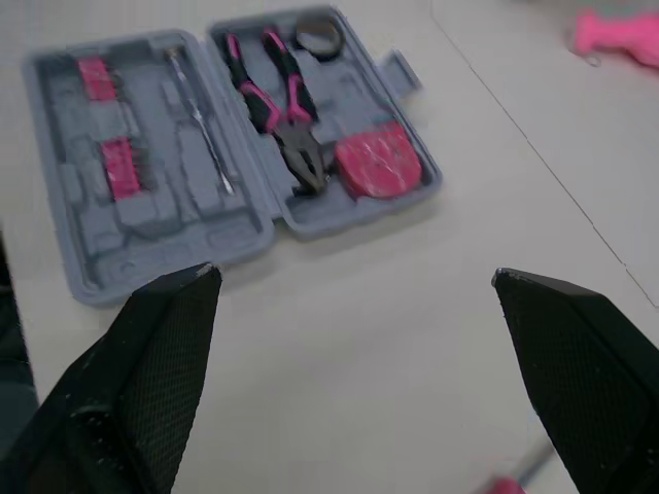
**Which has the lower depth value, the screwdriver at pixel (172, 54) or the tool case at pixel (181, 221)? Answer in a sentence.**
Between the screwdriver at pixel (172, 54) and the tool case at pixel (181, 221), the lens is nearest to the tool case.

**Distance from the tool case at pixel (181, 221) to the screwdriver at pixel (172, 54)? Answer in a sentence.**
The Euclidean distance from the screwdriver at pixel (172, 54) to the tool case at pixel (181, 221) measures 14.0 centimeters.

**I'm wondering whether the tool case at pixel (181, 221) is less wide than 20 centimeters. Reply YES or NO.**
NO

